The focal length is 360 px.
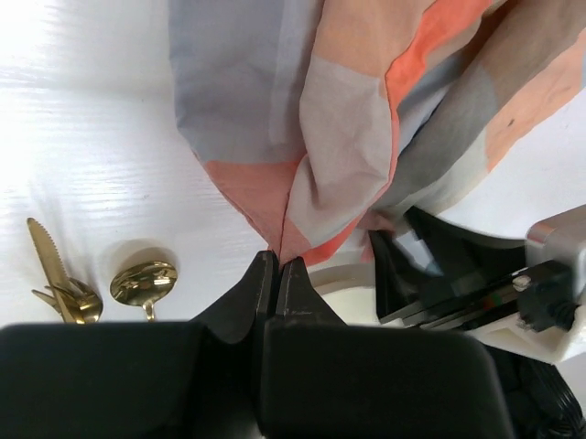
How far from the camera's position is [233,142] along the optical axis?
19.6cm

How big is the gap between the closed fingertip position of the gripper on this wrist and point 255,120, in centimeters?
8.7

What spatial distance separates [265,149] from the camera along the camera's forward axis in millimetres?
201

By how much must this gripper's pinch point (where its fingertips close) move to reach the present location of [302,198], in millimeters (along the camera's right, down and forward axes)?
(10, -28, 17)

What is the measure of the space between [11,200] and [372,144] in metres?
0.18

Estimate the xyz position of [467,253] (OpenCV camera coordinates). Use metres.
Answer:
(0.108, 0.019, 0.222)

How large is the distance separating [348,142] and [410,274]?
98 mm

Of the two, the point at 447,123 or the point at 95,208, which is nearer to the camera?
the point at 95,208

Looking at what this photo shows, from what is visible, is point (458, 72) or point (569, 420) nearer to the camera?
point (569, 420)

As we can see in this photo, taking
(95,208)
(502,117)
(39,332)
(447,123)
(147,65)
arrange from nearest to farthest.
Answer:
(39,332)
(147,65)
(95,208)
(447,123)
(502,117)

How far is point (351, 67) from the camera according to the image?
16.4 centimetres

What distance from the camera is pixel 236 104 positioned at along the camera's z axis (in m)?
0.19

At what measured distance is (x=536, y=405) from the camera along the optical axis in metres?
0.18

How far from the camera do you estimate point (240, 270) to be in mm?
263

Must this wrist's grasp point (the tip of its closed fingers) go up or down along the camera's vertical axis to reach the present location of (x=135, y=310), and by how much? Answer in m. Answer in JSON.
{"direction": "down", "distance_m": 0.043}

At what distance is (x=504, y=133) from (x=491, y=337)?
0.18 m

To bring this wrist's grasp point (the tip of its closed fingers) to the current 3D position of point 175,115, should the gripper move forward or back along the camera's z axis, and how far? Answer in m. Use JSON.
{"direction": "forward", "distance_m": 0.032}

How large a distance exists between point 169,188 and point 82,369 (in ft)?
0.59

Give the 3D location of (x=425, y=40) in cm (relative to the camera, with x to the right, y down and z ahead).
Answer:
(6.5, -9.0, 17.5)

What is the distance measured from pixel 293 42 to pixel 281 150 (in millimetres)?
55

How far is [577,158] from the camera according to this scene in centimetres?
39.9

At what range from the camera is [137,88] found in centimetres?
16.7

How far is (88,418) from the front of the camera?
0.03 meters

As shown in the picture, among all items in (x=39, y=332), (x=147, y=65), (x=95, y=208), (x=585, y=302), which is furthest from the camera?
(x=95, y=208)

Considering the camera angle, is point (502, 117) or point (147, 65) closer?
point (147, 65)

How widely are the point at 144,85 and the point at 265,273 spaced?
112 mm

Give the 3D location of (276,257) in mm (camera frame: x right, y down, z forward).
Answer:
(-7, 13, 138)
